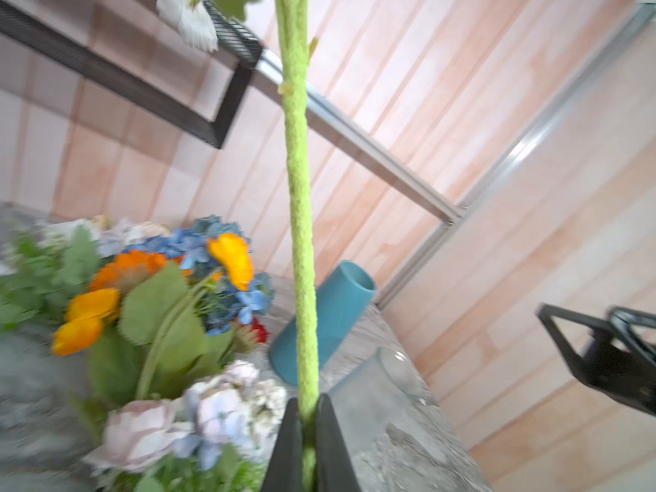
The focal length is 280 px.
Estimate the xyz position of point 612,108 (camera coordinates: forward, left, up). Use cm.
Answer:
(72.2, -67.5, 30.5)

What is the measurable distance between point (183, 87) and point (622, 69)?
0.992m

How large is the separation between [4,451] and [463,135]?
3.057ft

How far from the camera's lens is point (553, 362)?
669mm

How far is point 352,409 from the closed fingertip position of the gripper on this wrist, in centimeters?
28.2

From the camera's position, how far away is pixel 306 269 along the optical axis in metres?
0.086

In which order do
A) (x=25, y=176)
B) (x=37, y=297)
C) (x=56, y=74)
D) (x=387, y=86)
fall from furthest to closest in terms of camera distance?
(x=387, y=86) > (x=25, y=176) > (x=56, y=74) > (x=37, y=297)

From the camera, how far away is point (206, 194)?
0.548 meters

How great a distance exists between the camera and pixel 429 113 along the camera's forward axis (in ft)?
2.206

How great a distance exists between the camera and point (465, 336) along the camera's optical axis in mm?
811

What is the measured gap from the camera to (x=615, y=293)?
63.6 cm

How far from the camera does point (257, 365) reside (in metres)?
0.463

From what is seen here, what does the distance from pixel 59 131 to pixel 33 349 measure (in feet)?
1.005

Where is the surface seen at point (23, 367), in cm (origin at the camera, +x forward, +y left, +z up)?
(26.7, 32.6, -12.2)

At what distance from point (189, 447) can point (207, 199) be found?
44.6 centimetres

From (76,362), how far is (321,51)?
573mm

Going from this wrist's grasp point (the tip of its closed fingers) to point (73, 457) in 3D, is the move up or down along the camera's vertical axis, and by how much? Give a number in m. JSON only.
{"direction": "down", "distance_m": 0.139}

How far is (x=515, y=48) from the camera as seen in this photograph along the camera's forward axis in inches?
26.19

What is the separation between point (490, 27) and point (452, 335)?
70.9cm

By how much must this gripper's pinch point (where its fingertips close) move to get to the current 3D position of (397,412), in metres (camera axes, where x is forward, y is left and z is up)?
(0.226, -0.087, -0.125)

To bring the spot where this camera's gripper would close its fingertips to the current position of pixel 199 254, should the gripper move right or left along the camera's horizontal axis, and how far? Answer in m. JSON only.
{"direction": "left", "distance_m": 0.154}

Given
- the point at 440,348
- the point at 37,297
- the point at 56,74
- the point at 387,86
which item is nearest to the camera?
the point at 37,297

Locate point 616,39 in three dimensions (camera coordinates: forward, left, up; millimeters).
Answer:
(732, -689, 463)

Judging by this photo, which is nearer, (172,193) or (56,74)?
(56,74)

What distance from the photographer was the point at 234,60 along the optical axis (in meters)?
0.452

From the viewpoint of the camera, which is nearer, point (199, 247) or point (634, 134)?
point (199, 247)

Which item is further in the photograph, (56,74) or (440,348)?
(440,348)
